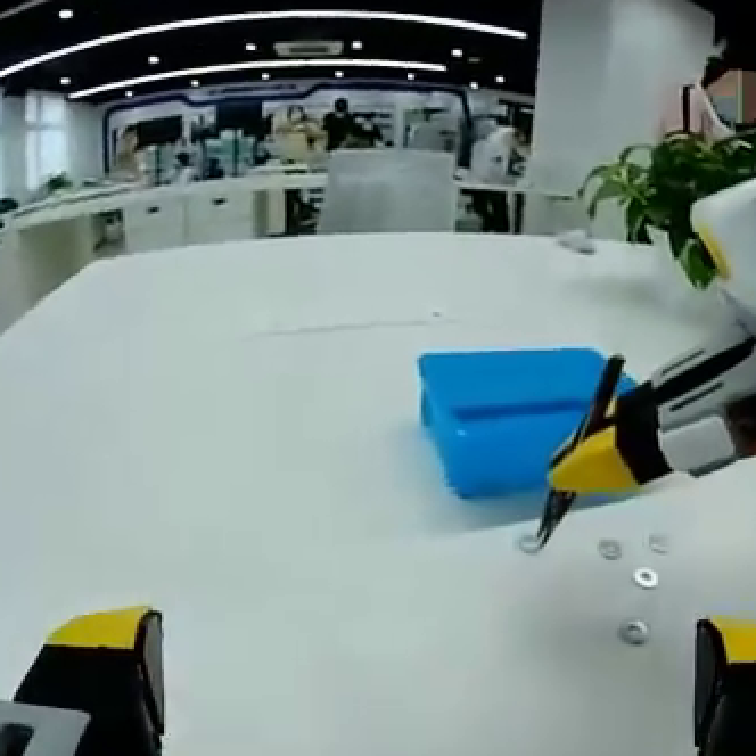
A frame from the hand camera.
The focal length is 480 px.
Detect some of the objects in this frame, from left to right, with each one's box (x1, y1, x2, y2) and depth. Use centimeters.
1. white pillar: [66, 102, 105, 180], 405.3 cm
2. gray office chair: [319, 148, 458, 235], 146.9 cm
3. blue plastic box: [419, 348, 608, 499], 40.2 cm
4. white desk: [455, 178, 587, 235], 289.2 cm

